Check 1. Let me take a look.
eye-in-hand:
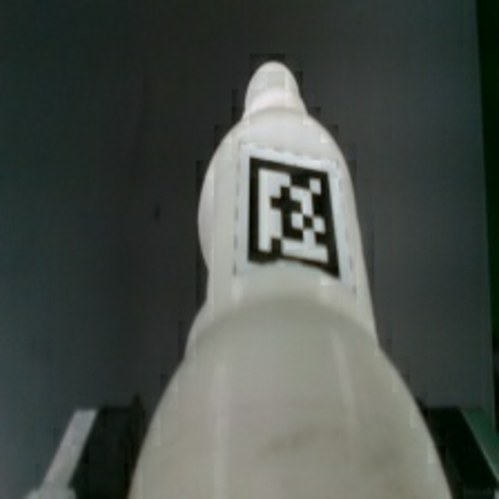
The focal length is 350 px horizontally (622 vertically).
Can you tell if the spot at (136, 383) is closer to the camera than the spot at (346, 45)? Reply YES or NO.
YES

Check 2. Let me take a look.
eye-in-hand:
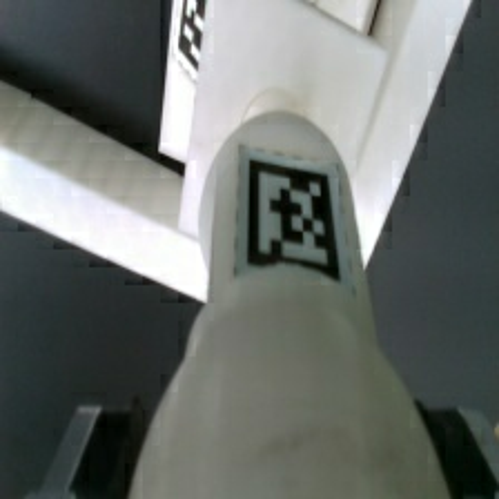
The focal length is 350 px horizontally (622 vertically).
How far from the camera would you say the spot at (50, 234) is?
About 201 mm.

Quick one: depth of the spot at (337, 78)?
Maybe 118 mm.

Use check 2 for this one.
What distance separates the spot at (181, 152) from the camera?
Around 183 mm.

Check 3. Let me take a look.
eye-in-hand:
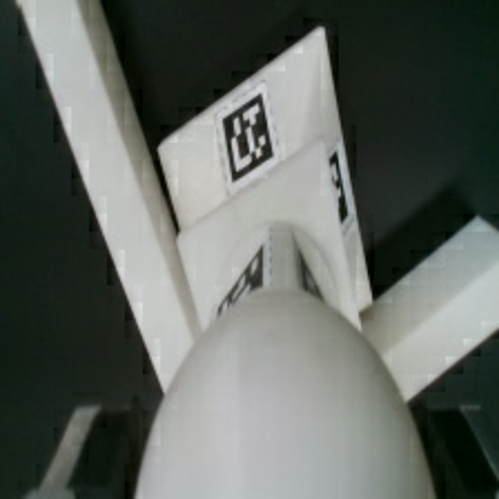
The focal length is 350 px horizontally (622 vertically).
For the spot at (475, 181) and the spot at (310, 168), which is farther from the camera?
Looks like the spot at (475, 181).

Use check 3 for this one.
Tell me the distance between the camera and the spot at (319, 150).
Roughly 121 mm.

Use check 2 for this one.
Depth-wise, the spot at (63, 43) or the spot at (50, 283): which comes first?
The spot at (63, 43) is closer to the camera.

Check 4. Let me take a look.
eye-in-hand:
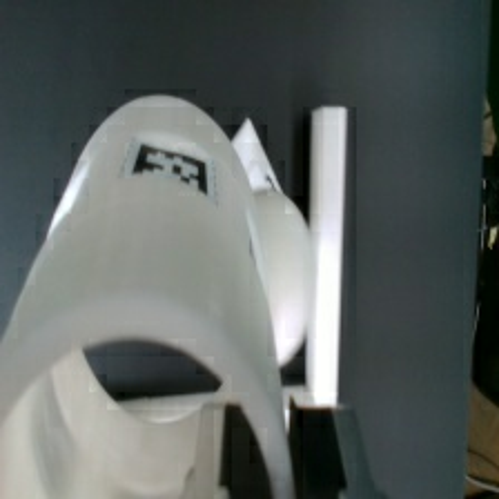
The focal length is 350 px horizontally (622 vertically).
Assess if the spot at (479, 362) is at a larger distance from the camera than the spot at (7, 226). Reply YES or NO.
YES

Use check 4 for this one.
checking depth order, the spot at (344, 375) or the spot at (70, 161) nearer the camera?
The spot at (70, 161) is the nearer one.

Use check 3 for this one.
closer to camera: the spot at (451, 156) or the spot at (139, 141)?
I'd say the spot at (139, 141).

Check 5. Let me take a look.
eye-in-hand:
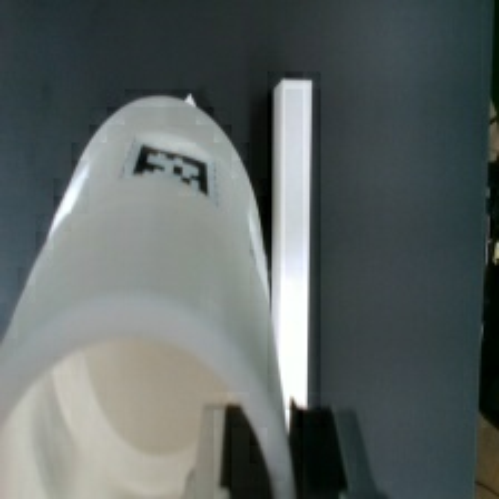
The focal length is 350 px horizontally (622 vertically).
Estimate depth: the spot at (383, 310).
About 281 mm.

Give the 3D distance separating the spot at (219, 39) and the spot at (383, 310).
Best guess: 173 mm.

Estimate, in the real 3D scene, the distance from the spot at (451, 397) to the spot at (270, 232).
~173 mm

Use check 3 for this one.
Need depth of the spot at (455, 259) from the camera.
It's about 180 mm away.

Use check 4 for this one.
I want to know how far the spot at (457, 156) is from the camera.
I'd estimate 353 mm.

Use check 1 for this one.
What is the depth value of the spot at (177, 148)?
That's 225 mm.

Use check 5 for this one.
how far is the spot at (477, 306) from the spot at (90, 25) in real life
About 321 mm apart.

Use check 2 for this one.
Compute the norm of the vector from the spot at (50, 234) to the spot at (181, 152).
~84 mm

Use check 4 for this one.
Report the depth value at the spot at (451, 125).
It's roughly 349 mm from the lens.

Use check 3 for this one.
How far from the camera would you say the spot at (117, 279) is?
It's about 188 mm away.

